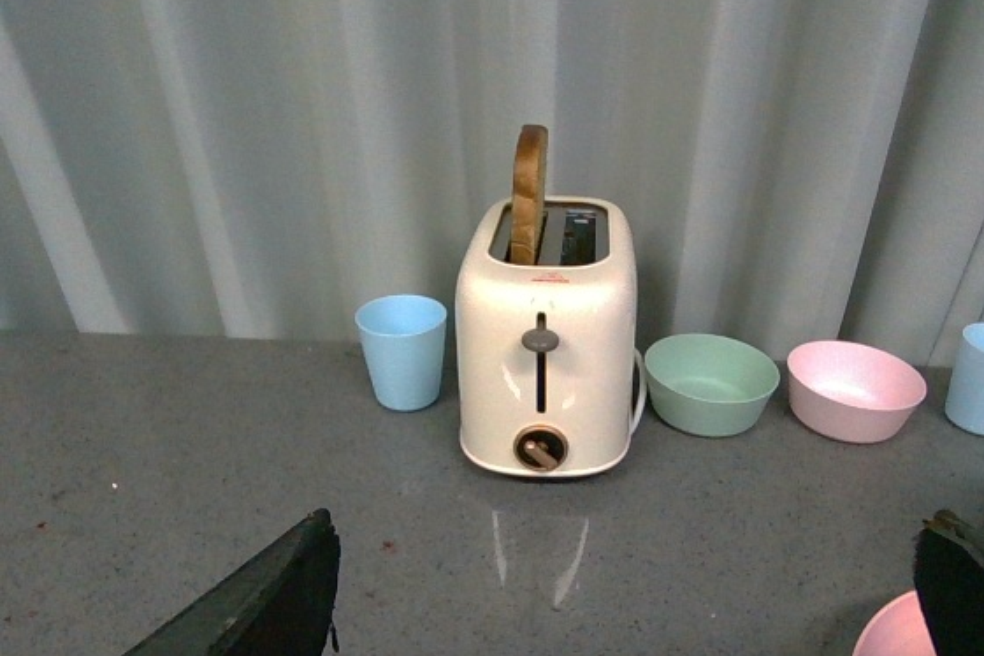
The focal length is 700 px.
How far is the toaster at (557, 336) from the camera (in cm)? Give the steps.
True size ≈ 12.3 cm
Edge pixels: (458, 341), (635, 333)
Size in the image = √((635 - 458)² + (341 - 333)²) = 177 px
Distance = focal length · true size / size in the image = 700 · 12.3 / 177 = 48.6 cm
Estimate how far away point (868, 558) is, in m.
0.491
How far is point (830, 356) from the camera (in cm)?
67.3
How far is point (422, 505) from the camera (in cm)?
52.4
